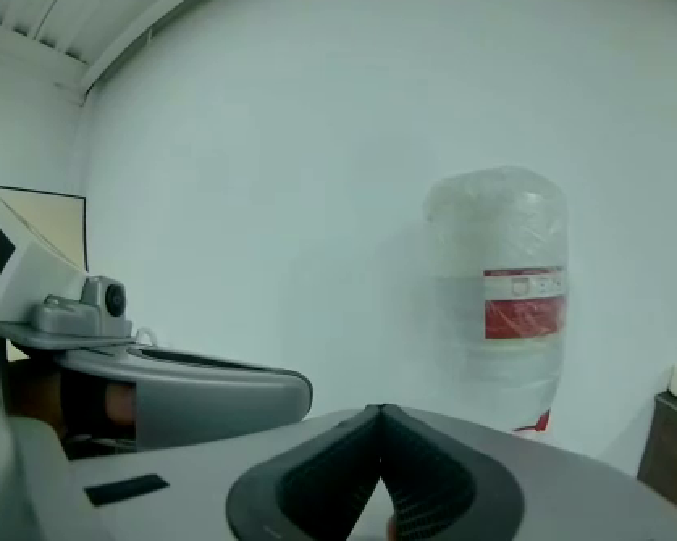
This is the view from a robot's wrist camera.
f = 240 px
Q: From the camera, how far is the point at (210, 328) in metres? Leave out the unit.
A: 0.767
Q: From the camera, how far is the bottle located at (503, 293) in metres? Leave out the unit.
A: 0.285
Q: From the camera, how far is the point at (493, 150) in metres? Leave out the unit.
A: 0.491
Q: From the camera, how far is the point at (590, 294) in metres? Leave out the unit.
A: 0.403
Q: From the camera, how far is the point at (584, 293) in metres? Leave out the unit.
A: 0.410
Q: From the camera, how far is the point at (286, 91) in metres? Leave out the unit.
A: 0.691
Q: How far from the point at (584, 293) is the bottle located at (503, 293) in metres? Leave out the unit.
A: 0.384
